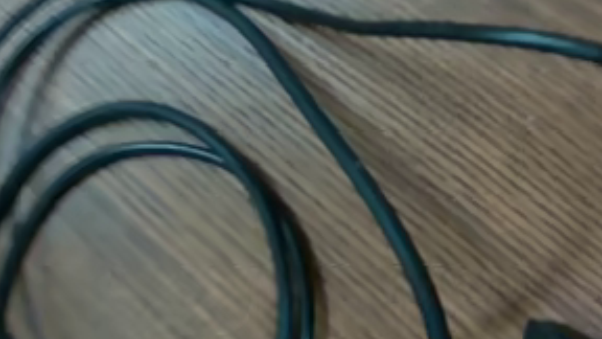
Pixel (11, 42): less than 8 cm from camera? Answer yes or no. No
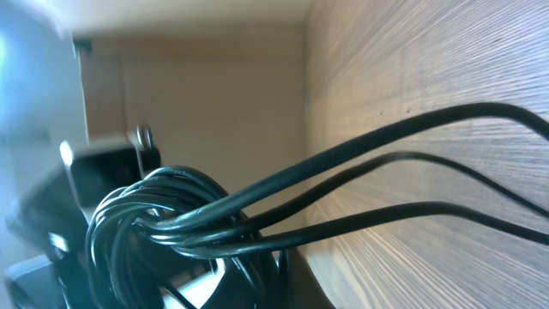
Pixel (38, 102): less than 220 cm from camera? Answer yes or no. Yes
